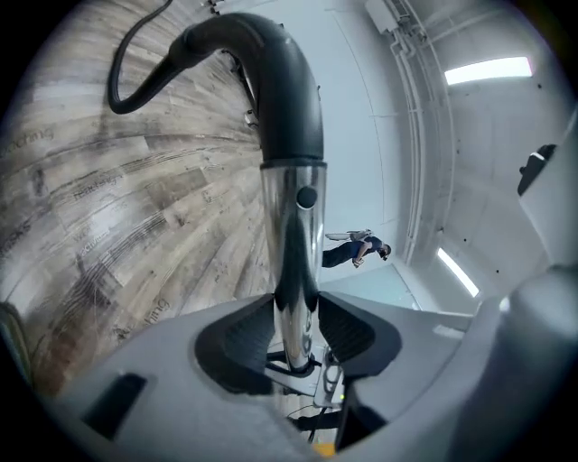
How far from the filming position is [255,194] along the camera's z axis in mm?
1262

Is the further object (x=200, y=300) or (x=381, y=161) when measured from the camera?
(x=381, y=161)

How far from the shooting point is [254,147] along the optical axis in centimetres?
159.2

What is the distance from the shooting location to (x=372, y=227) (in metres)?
3.245

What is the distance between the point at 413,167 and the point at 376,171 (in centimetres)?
78.9

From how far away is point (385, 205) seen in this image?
2.918 m

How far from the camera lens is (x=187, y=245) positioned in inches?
17.86

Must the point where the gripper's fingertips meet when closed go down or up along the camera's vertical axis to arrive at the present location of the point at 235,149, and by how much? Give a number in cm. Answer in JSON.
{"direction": "up", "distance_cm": 75.6}

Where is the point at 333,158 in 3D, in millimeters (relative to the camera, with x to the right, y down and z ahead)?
(766, -1355, 2421)

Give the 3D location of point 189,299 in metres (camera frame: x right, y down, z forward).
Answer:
(-0.377, 0.256, 0.386)

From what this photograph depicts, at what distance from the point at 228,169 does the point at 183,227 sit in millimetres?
619

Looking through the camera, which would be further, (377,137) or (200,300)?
(377,137)

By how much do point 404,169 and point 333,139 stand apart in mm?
1784

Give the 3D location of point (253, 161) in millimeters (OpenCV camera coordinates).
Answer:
(-464, -756, 1431)

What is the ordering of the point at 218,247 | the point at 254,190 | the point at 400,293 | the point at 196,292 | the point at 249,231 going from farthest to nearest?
the point at 400,293
the point at 254,190
the point at 249,231
the point at 218,247
the point at 196,292

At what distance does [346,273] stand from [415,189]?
115.19 inches

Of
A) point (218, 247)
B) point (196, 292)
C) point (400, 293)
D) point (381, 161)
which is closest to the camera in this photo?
point (196, 292)

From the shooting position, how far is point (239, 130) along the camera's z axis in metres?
1.241

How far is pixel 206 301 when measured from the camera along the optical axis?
0.453m

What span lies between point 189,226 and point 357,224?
3354mm

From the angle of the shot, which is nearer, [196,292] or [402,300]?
[196,292]

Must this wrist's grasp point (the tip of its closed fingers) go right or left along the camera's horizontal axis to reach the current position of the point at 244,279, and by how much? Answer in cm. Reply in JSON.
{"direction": "left", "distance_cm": 30.0}

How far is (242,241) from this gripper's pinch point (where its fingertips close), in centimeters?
81.5

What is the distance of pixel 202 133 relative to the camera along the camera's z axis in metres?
0.652

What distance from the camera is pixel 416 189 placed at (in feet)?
7.303

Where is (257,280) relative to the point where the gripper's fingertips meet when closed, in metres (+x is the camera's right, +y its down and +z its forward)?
(-0.256, 0.304, 0.773)

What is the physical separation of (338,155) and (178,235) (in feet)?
9.027
